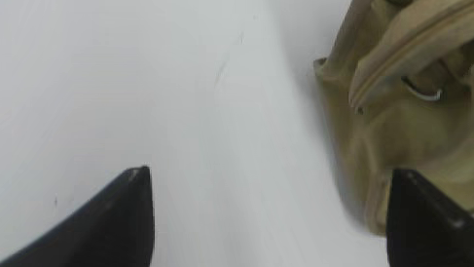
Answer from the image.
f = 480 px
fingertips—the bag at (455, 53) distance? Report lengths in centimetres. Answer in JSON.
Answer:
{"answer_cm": 15.4}
